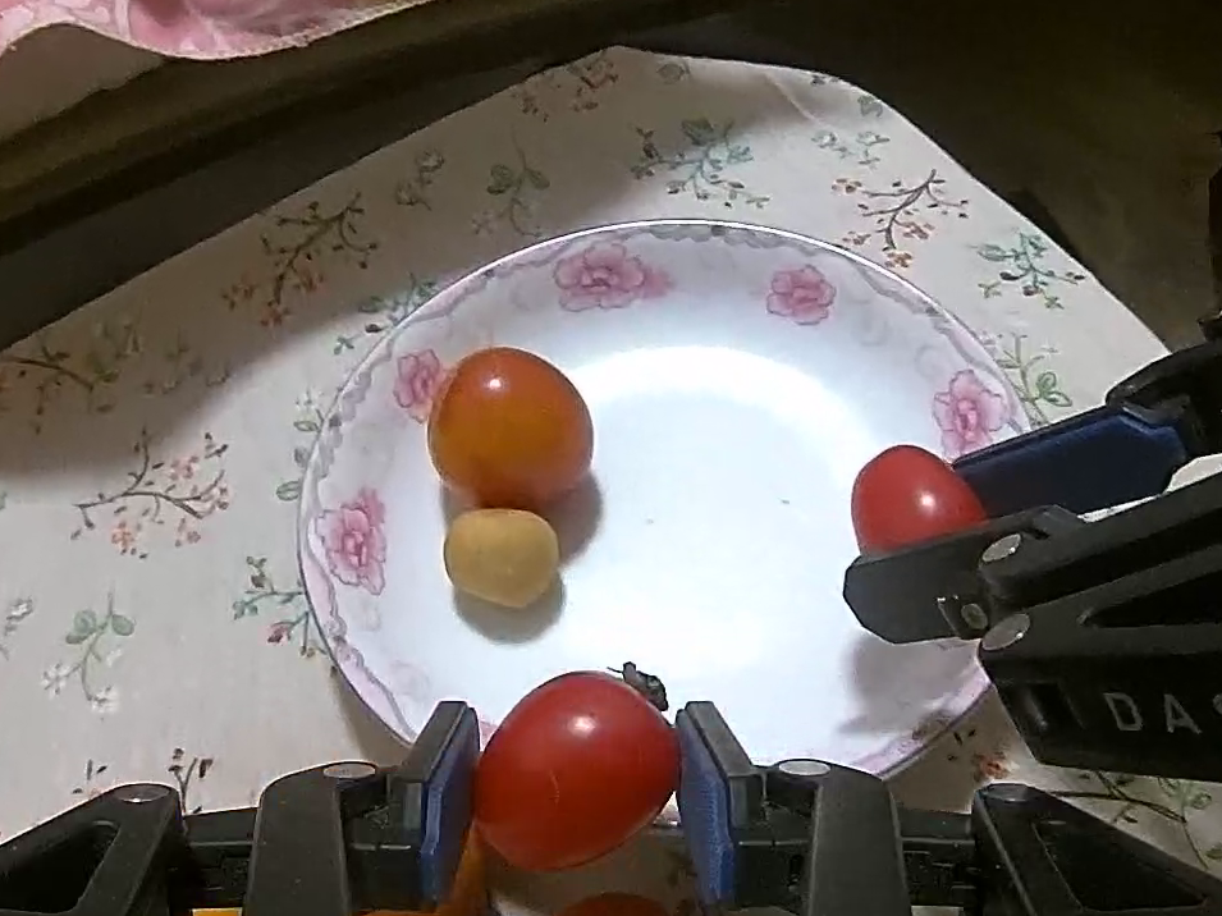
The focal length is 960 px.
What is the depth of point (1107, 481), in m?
0.159
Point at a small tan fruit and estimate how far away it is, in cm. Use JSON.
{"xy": [495, 552], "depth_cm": 22.2}
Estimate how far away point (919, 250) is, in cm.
31.2
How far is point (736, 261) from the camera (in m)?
0.276
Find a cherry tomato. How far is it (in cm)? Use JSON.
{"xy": [509, 425], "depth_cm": 22.8}
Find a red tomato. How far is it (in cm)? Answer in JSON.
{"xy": [581, 765], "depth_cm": 14.2}
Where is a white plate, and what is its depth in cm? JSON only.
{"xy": [745, 367], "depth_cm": 27.4}
